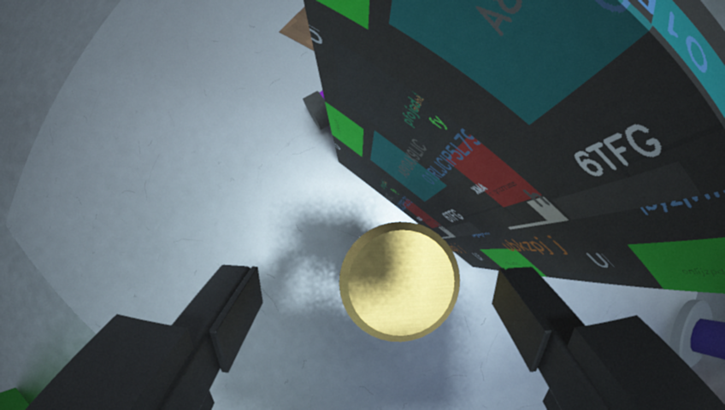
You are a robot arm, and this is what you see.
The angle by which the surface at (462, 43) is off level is 90°.
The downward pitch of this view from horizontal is 82°.
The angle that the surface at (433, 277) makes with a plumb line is 90°.
